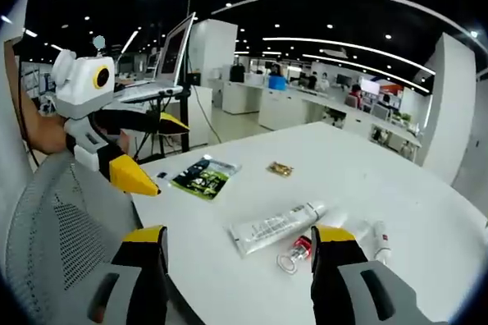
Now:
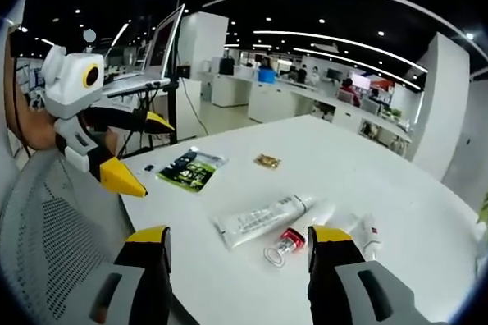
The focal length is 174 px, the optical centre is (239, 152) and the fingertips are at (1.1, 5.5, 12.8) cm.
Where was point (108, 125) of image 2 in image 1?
[121, 127]
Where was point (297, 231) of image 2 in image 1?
[309, 238]
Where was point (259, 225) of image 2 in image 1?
[272, 232]
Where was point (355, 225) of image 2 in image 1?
[366, 232]
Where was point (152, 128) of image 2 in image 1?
[166, 129]
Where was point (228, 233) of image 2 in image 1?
[241, 240]
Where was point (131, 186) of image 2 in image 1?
[143, 184]
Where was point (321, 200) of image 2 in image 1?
[333, 207]
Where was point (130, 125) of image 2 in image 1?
[143, 127]
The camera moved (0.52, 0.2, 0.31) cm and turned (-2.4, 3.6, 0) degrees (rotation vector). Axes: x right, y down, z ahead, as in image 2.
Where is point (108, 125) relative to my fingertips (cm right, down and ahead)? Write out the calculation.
Same point in image 1: (121, 127)
Lens distortion: too large to triangulate
Estimated depth ≈ 18.4 cm
Right of the camera ≈ -17.7 cm
Down from the camera ≈ -3.7 cm
Offset = (right, down, depth) - fingertips = (-17.7, -3.7, 18.4) - (1.1, 5.5, 12.8) = (-18.8, -9.2, 5.6) cm
If I closed now, would that point be between the fingertips? no
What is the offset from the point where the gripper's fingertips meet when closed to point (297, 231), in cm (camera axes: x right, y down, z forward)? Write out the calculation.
Same point in image 1: (309, 238)
Lens distortion: too large to triangulate
Estimated depth ≈ 23.0 cm
Right of the camera ≈ 8.6 cm
Down from the camera ≈ 11.7 cm
Offset = (right, down, depth) - fingertips = (8.6, 11.7, 23.0) - (1.1, 5.5, 12.8) = (7.5, 6.2, 10.2) cm
If I closed now, would that point be between the fingertips? no
